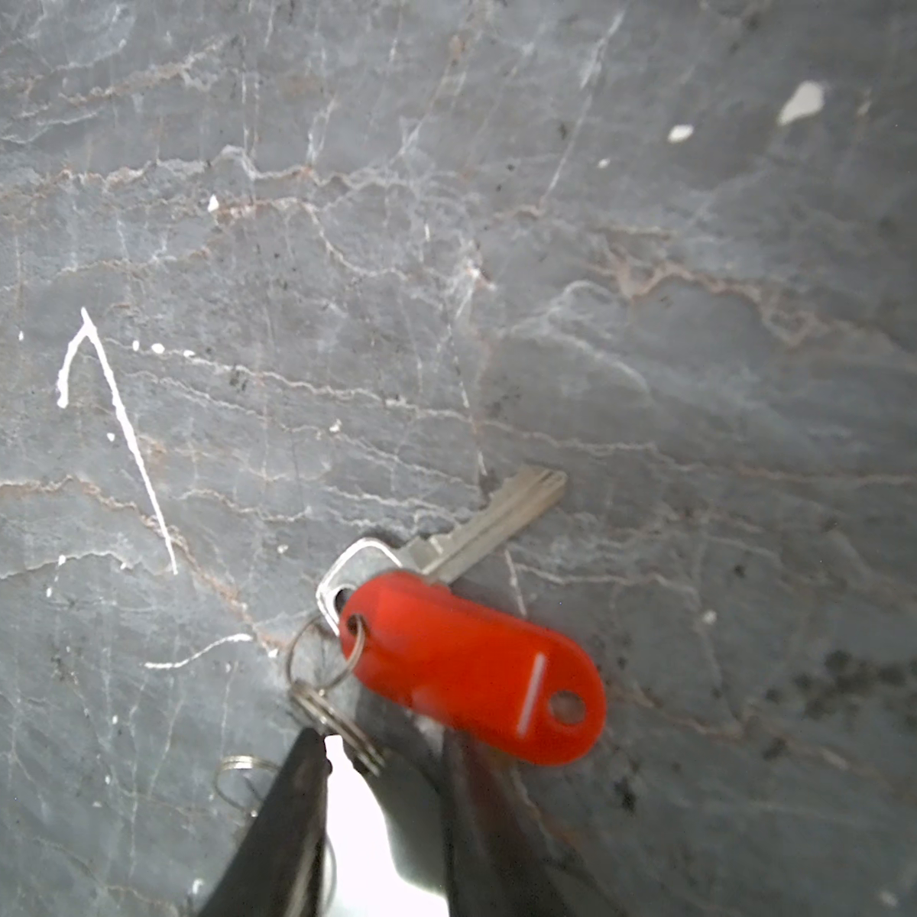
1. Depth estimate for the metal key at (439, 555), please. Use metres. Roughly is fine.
0.10 metres
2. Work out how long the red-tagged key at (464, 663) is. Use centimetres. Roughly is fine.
5 centimetres
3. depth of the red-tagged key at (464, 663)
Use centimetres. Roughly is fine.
9 centimetres
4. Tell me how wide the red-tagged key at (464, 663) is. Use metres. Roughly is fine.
0.02 metres
